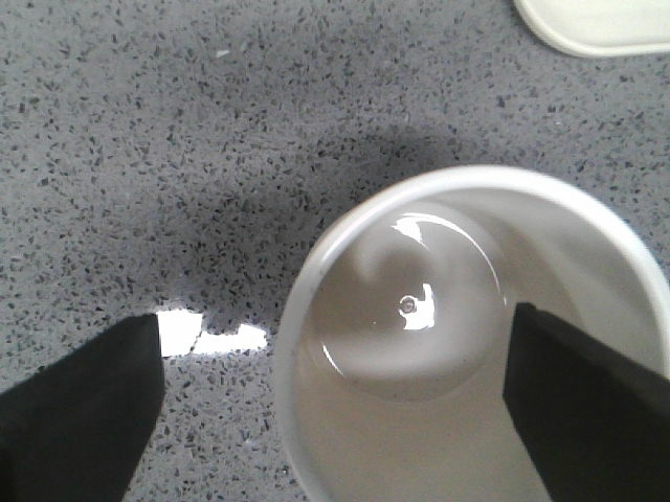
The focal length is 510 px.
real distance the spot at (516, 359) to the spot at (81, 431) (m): 0.078
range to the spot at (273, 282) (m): 0.198
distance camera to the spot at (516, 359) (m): 0.102
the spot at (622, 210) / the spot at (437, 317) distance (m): 0.085
